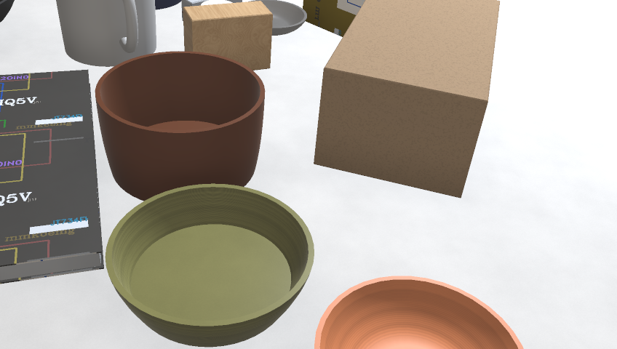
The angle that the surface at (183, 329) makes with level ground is 75 degrees.
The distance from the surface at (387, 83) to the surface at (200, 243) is 17.0 cm.
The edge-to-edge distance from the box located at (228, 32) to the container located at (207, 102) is 7.8 cm.
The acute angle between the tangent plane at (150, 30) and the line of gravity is 2 degrees.
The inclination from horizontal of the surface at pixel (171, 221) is 67 degrees.
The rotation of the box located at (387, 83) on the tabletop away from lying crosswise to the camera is 74 degrees.
